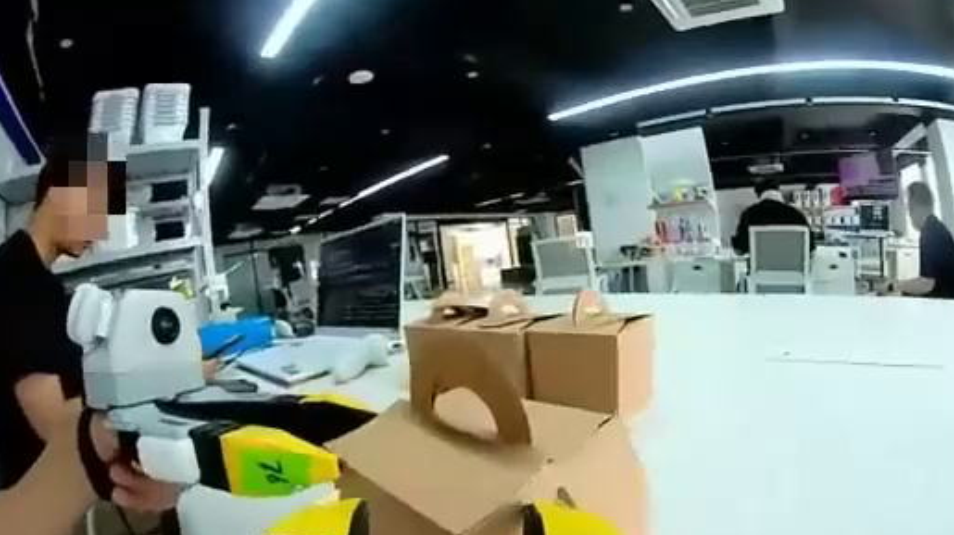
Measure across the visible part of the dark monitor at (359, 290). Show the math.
Physical size ≈ 22.2 cm
Endpoints: (358, 326), (362, 228)
Size in the image = √((362 − 358)² + (326 − 228)²) = 98 px
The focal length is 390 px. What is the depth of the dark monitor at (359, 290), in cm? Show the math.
Distance from the camera = focal length × physical size / size in the image = 390 × 22.2 / 98 = 88.3 cm
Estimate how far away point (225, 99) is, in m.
2.700
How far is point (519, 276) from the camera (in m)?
5.276
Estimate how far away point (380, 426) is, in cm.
18.0
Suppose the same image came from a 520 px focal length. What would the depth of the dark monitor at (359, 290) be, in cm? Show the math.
Distance from the camera = focal length × physical size / size in the image = 520 × 22.2 / 98 = 117.8 cm
